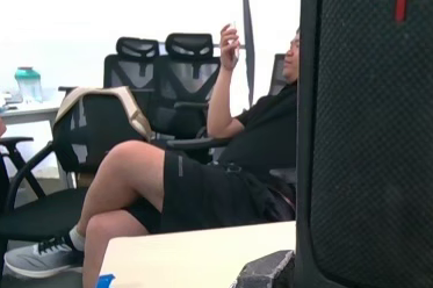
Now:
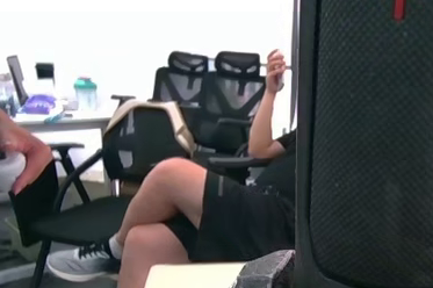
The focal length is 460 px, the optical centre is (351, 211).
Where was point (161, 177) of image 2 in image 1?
[117, 161]
